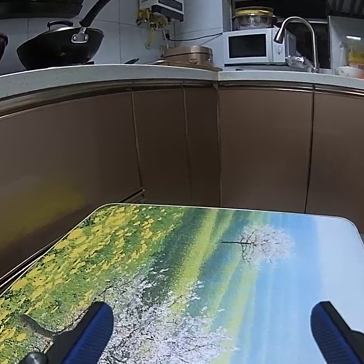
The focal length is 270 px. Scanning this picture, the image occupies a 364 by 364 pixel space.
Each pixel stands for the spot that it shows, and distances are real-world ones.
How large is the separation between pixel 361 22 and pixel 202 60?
1.046m

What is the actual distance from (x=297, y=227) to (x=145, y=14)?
1.578 meters

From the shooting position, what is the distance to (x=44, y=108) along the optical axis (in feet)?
1.643

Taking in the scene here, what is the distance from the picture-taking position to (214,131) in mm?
1251

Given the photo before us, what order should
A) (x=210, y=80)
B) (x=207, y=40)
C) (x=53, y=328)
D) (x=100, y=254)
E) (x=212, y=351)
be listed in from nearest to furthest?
(x=212, y=351)
(x=53, y=328)
(x=100, y=254)
(x=210, y=80)
(x=207, y=40)

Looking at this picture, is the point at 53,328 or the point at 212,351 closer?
the point at 212,351

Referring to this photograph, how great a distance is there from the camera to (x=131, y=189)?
0.790 metres

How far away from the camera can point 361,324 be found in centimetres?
22.8

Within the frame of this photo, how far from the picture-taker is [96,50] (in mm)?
868

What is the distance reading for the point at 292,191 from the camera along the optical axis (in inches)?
46.58

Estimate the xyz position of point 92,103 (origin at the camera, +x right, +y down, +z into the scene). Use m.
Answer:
(-0.223, -0.201, 0.618)

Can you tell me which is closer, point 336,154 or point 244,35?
point 336,154

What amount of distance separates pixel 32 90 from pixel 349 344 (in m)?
0.593

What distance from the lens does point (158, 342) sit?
257 mm

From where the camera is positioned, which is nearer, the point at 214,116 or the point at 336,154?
the point at 336,154

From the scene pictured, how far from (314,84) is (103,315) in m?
1.168

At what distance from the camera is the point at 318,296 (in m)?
0.288

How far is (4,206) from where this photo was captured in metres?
0.440

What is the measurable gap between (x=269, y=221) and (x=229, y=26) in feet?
5.447

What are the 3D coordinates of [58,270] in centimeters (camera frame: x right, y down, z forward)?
(-21.8, 14.2, 40.7)

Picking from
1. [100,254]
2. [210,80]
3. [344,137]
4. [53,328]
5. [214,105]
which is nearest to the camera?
[53,328]

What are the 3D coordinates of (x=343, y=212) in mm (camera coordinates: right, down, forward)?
(750, 120, 1073)

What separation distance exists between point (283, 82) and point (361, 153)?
461mm
